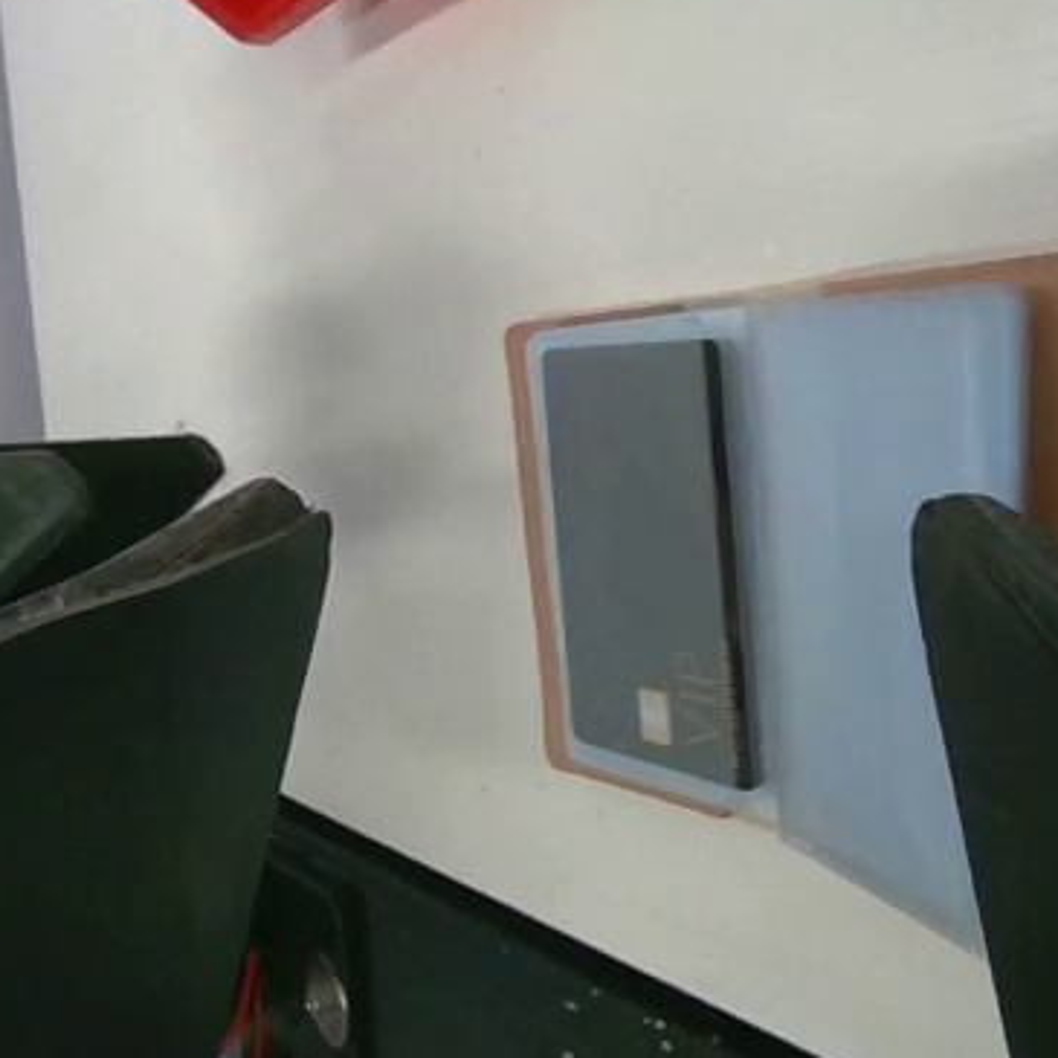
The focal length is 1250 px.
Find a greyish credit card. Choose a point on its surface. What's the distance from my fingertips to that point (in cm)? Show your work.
Where the fingertips would meet: at (612, 522), depth ≈ 14.9 cm
Greyish credit card: at (630, 395), depth ≈ 24.8 cm
Ahead = object depth − fingertip depth = 24.8 − 14.9 = 9.9 cm
Right of the fingertips ≈ 0.2 cm
Down from the fingertips ≈ -1.3 cm
Straight-line distance = √(ahead² + right² + down²) = √(9.9² + 0.2² + (-1.3)²) = 10.0 cm
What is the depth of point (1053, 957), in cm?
10.2
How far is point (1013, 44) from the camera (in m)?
0.187
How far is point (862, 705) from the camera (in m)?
0.202
